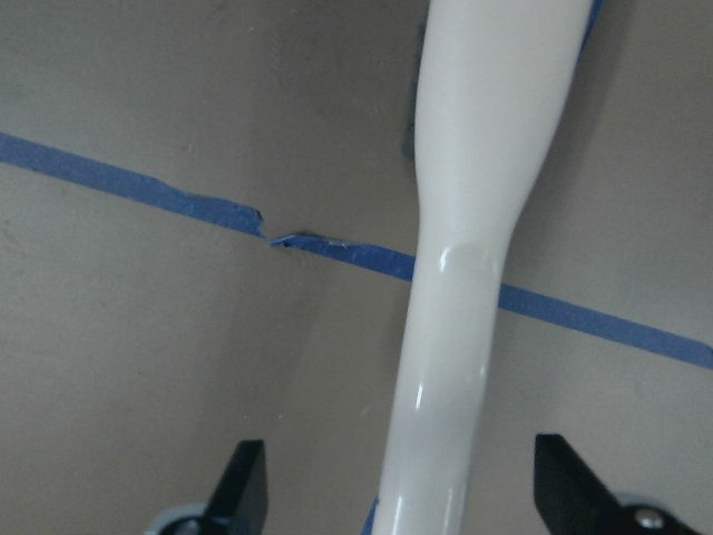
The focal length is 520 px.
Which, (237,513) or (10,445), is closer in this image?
(237,513)

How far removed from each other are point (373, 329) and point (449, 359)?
0.067 metres

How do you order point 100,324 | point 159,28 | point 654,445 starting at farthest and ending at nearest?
1. point 654,445
2. point 100,324
3. point 159,28

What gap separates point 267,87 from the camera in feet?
0.572

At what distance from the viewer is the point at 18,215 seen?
0.607ft

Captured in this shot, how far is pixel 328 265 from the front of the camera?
0.638 ft

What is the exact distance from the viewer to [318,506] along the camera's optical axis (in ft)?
0.747

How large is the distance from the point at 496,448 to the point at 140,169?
0.591 feet

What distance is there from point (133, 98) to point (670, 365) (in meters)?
0.229

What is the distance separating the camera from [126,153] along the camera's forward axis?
0.180 m

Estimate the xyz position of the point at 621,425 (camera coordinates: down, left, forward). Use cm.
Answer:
(6.6, -11.2, 22.0)

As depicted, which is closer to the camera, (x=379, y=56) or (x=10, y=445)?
(x=379, y=56)

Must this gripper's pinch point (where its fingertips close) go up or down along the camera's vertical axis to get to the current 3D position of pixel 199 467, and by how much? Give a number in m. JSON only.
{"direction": "down", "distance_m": 0.027}

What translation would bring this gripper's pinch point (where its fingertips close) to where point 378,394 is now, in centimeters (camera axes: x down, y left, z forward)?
(-0.7, 0.4, 5.1)

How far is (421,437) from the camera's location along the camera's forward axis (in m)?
0.137

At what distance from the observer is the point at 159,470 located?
221 millimetres

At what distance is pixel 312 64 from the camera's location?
172 mm

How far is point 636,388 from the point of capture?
0.215m

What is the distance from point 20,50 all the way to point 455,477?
18.9cm

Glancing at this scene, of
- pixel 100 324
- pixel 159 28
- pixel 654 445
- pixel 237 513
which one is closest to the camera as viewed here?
pixel 237 513

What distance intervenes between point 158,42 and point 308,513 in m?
0.196

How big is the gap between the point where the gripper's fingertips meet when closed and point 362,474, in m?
0.070

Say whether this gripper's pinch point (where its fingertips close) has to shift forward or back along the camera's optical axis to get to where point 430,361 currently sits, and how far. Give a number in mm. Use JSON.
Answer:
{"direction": "back", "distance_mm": 21}

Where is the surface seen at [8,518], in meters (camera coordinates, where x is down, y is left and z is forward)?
(0.110, 0.154, 0.226)

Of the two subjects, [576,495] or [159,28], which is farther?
[159,28]

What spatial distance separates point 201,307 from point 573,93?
0.508 ft

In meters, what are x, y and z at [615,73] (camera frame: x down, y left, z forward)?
(-0.067, -0.088, 0.175)
